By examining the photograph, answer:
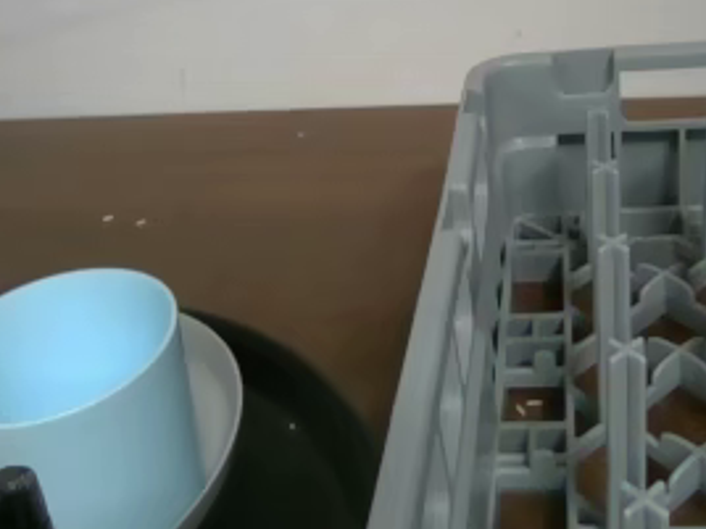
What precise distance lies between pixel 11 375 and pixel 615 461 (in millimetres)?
208

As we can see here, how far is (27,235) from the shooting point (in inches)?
22.06

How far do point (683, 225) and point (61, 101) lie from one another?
517 mm

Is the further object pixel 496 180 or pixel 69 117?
pixel 69 117

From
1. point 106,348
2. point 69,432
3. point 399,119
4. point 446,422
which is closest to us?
point 446,422

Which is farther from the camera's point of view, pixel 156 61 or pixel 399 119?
pixel 156 61

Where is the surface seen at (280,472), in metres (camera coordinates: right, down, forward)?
(-0.027, 0.080, 0.342)

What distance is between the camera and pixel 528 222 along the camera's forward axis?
17.23 inches

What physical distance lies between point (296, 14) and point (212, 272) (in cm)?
23.4

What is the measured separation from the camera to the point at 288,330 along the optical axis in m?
0.427

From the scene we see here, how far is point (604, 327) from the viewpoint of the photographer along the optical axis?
286 mm

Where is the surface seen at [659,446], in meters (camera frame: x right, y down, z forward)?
(0.108, 0.064, 0.295)

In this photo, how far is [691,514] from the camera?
0.913 feet

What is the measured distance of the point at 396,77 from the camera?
2.065ft

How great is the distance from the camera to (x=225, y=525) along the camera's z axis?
1.071 ft

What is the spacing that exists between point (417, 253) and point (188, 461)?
192 millimetres

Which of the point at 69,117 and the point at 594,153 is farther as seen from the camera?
the point at 69,117

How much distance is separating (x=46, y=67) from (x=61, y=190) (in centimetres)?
14.9

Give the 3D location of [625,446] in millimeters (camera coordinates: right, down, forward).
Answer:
(78, 52, 242)

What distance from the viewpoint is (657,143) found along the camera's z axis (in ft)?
1.347

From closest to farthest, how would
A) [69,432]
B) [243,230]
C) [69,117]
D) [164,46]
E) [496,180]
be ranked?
[69,432], [496,180], [243,230], [164,46], [69,117]

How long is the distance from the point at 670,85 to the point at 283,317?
0.332m

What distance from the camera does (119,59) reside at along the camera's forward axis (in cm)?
68.1
